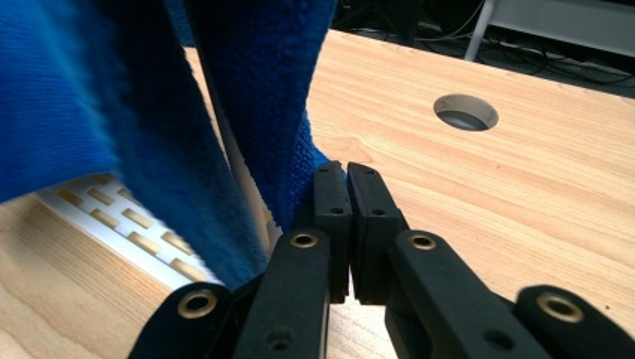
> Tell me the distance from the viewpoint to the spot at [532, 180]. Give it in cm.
about 21 cm
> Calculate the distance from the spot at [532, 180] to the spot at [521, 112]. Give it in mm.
about 76 mm
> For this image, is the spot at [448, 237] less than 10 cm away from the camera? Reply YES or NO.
NO
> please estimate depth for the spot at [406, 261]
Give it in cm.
about 7 cm
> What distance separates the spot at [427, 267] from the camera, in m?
about 0.06 m
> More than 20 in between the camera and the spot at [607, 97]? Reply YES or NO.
NO
